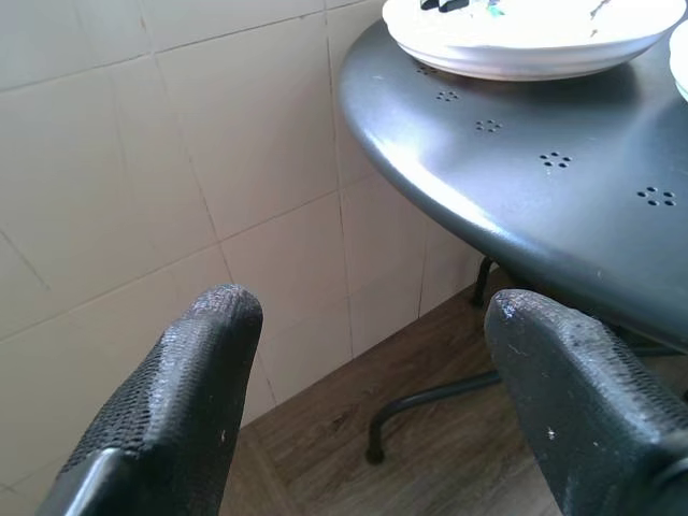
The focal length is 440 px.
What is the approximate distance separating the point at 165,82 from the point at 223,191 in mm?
146

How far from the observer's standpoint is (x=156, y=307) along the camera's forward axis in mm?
583

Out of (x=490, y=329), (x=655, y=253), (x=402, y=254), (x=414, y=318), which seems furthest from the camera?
(x=414, y=318)

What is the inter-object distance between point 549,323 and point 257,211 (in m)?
0.536

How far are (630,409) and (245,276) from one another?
2.013ft

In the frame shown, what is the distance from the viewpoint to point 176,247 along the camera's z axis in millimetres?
548

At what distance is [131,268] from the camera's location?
527 millimetres

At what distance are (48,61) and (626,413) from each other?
1.516 feet

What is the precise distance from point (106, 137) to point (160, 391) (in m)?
0.443

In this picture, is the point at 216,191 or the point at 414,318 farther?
the point at 414,318

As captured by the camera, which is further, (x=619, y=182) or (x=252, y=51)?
(x=252, y=51)

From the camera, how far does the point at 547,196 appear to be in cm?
24.8

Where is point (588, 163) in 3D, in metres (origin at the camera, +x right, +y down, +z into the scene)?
(0.149, -0.060, 0.265)

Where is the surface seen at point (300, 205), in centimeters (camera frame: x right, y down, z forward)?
(-6.5, -7.9, 62.5)

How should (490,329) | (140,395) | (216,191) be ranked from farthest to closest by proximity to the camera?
(216,191)
(490,329)
(140,395)

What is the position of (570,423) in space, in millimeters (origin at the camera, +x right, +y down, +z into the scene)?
(37, 26, 71)

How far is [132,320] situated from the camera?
0.573 meters

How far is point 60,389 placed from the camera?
0.574 metres

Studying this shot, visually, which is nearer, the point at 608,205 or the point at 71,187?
the point at 608,205

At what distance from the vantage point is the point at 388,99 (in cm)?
36.0

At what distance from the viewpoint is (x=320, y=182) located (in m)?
0.622

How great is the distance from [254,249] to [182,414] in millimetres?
573

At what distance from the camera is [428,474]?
0.801 meters
